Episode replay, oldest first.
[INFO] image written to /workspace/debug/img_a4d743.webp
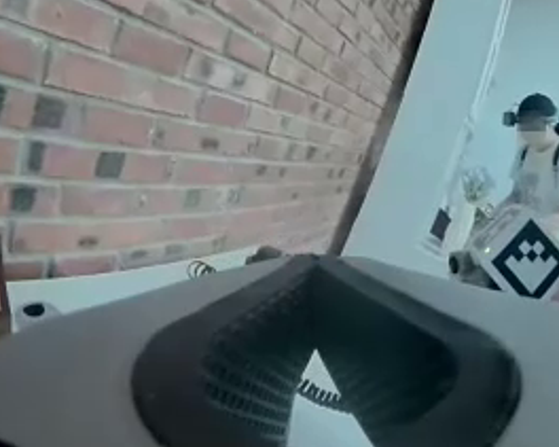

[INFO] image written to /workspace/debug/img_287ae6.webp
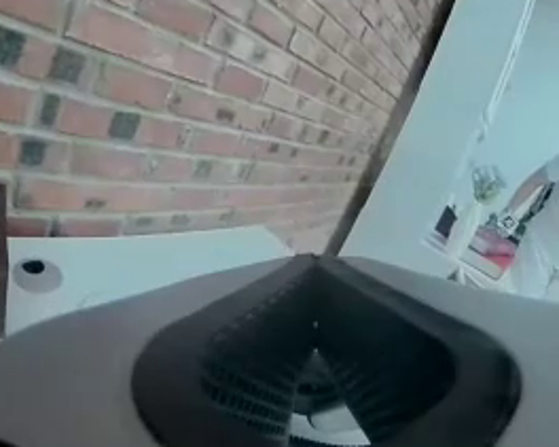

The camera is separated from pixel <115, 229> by 52.9 centimeters.
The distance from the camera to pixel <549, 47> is 154.0 centimeters.
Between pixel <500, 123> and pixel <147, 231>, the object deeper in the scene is pixel <500, 123>.
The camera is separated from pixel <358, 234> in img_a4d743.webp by 125.0 centimeters.
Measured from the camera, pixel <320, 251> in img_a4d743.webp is 129.5 centimeters away.
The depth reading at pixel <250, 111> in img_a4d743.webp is 60.1 centimeters.
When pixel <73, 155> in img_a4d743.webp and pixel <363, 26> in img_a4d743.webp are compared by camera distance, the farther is pixel <363, 26> in img_a4d743.webp.
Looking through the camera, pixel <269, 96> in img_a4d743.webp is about 61.8 centimeters away.
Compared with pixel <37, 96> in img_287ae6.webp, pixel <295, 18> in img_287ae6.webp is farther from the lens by 19.1 centimeters.
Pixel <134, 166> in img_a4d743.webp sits 47.7 centimeters from the camera.
